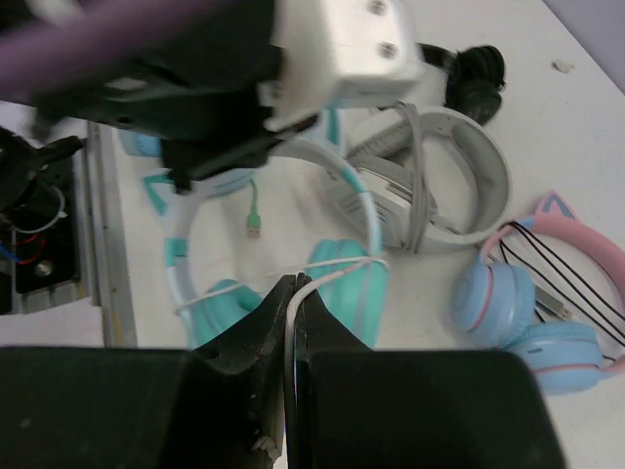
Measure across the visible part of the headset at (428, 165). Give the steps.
True size ~ 14.3 cm
Edge pixels: (409, 120), (464, 247)
Size in the image = sqrt((464 - 409)**2 + (247 - 120)**2) = 138 px
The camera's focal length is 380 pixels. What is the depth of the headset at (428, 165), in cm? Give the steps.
Depth = focal length * true size / size in the image = 380 * 14.3 / 138 = 39.4 cm
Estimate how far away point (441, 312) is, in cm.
41.5
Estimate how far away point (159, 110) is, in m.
0.160
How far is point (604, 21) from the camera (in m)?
0.533
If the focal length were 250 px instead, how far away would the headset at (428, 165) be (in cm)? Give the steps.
Depth = focal length * true size / size in the image = 250 * 14.3 / 138 = 25.9 cm
